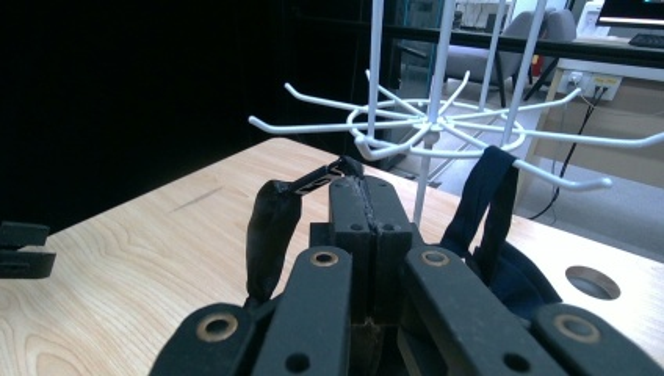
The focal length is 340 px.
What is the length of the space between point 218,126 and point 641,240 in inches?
70.88

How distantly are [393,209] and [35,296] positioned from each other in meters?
0.414

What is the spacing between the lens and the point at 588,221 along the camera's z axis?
1.532 m

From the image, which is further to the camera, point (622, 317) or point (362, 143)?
point (622, 317)

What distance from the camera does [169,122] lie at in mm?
1137

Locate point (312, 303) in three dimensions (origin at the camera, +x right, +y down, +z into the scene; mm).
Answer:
(-3, 20, 59)

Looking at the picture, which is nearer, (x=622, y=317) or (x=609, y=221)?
(x=622, y=317)

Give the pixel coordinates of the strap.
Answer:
[274,218]

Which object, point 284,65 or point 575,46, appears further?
point 284,65

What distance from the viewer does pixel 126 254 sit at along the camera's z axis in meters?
0.392

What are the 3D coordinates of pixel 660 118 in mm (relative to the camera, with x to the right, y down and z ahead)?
(1062, -224, 1094)

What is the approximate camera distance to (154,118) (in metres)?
1.082

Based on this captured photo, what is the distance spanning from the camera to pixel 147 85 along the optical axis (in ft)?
3.390

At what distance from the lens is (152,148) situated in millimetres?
1113

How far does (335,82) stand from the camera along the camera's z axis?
138.2cm

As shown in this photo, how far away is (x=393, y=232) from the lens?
7.8cm

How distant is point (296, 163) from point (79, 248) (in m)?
0.327

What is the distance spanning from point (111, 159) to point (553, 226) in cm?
173.1
